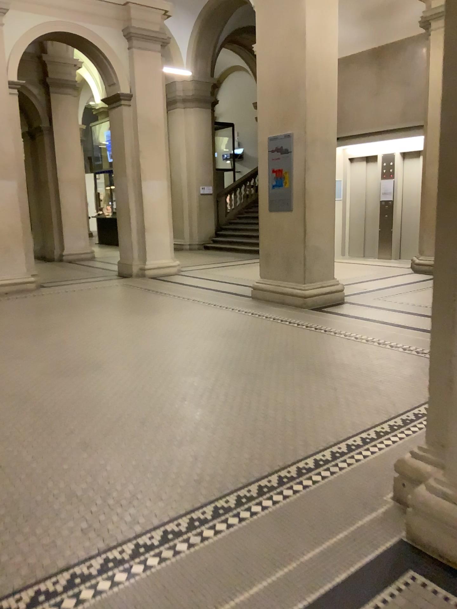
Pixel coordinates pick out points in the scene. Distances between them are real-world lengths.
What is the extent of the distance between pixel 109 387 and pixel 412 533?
7.53 ft

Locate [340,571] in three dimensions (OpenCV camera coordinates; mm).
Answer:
(392, 948, 1758)

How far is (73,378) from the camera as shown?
3.81 metres

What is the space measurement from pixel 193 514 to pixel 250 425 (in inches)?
34.5

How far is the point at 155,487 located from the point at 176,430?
59 centimetres

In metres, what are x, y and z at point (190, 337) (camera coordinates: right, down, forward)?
(-0.35, 0.38, 4.84)

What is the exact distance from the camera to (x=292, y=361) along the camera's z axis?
4062mm

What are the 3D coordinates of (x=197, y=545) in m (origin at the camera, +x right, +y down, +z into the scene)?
(-0.11, 0.94, 1.92)

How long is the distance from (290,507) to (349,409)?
110 cm

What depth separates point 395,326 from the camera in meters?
4.96

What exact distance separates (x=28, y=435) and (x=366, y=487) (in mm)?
1860

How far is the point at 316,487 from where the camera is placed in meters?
2.28

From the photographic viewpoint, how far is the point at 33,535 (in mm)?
1999

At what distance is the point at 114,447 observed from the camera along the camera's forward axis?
8.84ft

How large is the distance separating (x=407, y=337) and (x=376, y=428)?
192cm

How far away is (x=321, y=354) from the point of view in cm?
422

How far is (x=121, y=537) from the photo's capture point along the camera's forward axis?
6.46ft

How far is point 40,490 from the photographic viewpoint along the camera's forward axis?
2311mm
